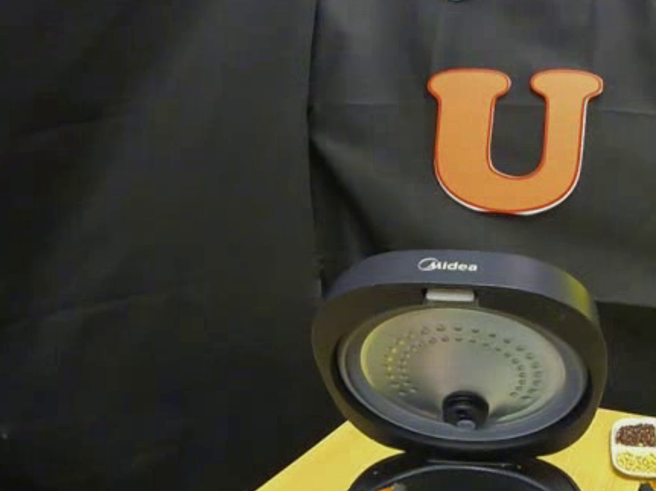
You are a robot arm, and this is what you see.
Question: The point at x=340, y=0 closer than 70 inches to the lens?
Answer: yes

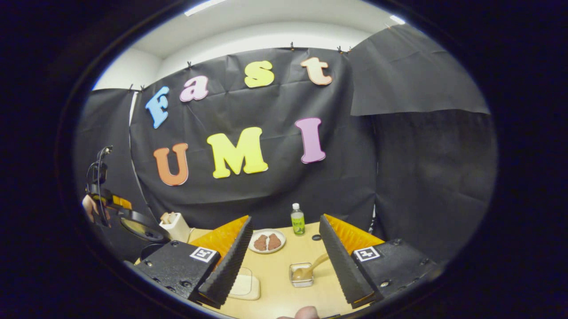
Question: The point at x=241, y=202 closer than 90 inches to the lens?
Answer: yes

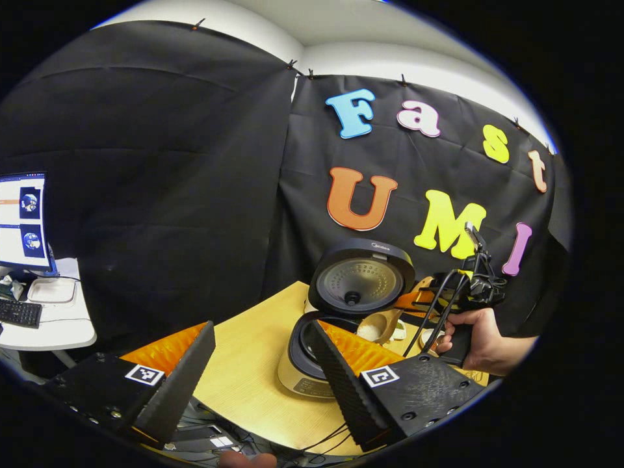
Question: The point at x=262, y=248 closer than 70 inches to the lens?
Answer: yes

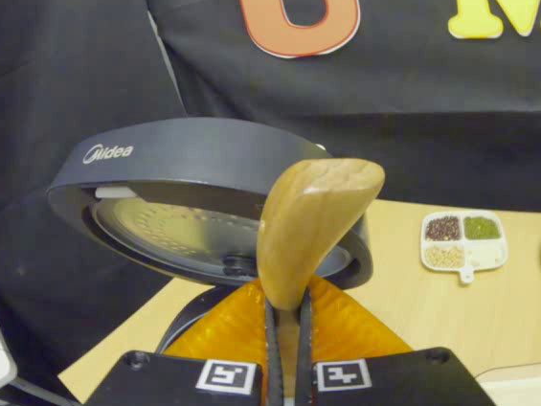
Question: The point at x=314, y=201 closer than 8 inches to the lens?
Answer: yes

